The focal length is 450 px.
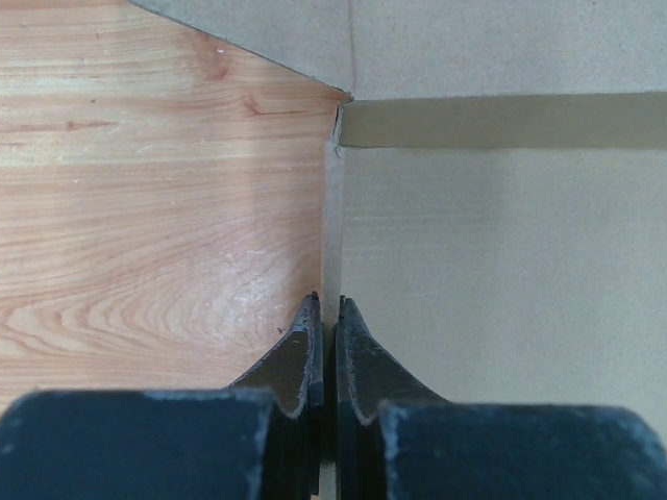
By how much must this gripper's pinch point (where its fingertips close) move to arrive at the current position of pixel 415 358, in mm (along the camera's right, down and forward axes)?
(35, 27, 40)

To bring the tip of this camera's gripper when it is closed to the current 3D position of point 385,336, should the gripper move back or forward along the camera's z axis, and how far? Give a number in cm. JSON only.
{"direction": "forward", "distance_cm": 4.0}

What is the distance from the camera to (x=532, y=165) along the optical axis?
0.186 meters

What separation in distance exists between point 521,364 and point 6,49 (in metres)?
0.253

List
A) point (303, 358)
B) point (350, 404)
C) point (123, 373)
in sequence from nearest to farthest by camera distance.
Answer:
point (350, 404) < point (303, 358) < point (123, 373)

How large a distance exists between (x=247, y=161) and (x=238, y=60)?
0.043 metres

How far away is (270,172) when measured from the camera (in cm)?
19.3

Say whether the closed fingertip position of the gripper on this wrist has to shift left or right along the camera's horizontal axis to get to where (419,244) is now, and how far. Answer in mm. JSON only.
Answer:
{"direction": "right", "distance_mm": 37}

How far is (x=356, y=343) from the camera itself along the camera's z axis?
103 mm

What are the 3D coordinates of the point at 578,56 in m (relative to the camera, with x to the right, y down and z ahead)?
(0.083, -0.066, 0.152)

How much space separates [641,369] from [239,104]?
8.12 inches

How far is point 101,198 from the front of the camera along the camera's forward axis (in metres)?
0.191

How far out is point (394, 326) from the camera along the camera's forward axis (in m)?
0.189

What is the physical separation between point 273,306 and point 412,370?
65mm

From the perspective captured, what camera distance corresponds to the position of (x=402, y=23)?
152 mm

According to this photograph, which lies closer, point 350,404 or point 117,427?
point 117,427

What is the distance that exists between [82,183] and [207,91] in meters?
0.066

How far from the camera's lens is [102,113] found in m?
0.189

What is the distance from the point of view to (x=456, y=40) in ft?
0.496

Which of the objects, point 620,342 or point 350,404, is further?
point 620,342

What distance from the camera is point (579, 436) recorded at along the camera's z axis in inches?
1.27

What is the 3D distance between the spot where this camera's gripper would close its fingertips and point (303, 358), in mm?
57

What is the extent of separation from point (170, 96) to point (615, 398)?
23.1cm

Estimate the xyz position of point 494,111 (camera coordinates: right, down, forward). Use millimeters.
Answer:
(58, -50, 162)

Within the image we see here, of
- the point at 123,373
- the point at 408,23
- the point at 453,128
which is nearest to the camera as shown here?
the point at 408,23

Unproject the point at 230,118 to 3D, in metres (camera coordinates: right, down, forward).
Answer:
(-0.043, -0.056, 0.191)

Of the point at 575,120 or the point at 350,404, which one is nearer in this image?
the point at 350,404
